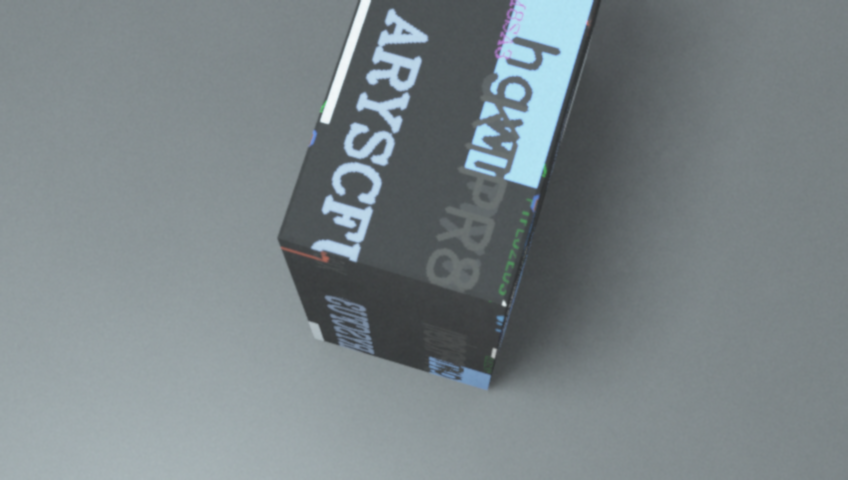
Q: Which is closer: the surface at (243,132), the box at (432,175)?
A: Going with the box at (432,175).
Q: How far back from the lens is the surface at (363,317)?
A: It's about 0.33 metres away.
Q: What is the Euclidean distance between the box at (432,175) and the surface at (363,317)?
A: My estimate is 0.06 metres.
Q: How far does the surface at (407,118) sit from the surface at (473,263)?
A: Estimated: 0.03 metres.
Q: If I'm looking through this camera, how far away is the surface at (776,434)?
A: I'd estimate 0.36 metres.
